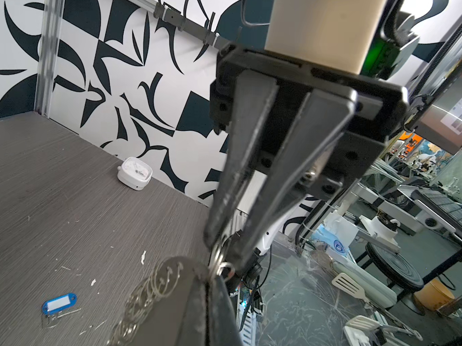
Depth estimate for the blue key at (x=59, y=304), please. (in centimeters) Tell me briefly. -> In camera coordinates, the blue key at (x=59, y=304) has a depth of 36.9 cm.
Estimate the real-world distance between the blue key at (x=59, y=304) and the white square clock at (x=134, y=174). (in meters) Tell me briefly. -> Straight-line distance, the blue key at (x=59, y=304) to the white square clock at (x=134, y=174): 0.361 m.
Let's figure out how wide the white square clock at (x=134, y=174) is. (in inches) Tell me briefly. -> The white square clock at (x=134, y=174) measures 3.8 in across.
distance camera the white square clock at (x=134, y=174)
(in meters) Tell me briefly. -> The white square clock at (x=134, y=174) has a depth from the camera of 0.679 m.
